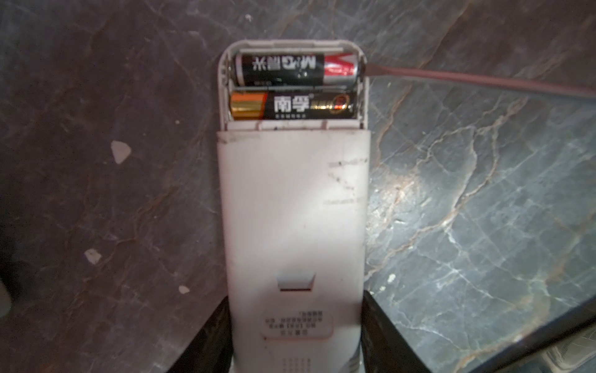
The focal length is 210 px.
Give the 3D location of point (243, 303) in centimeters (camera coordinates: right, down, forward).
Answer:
(-2.0, 4.2, 7.9)

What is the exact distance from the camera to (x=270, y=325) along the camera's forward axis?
0.263 ft

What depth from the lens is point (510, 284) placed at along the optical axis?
94 millimetres

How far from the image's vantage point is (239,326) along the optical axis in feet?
0.268

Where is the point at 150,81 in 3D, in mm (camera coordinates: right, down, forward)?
(-58, -39, 83)

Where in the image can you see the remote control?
[292,210]

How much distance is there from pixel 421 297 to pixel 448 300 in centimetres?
1.3

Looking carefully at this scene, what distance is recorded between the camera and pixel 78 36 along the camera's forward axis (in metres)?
0.081

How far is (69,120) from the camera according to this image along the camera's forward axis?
0.086 m

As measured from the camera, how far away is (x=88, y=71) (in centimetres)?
8.3

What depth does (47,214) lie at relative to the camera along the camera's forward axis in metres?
0.093

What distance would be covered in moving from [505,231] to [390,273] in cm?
5.1

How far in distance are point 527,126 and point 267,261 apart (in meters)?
0.113

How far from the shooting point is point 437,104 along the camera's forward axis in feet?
0.271

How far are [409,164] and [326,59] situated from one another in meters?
0.051
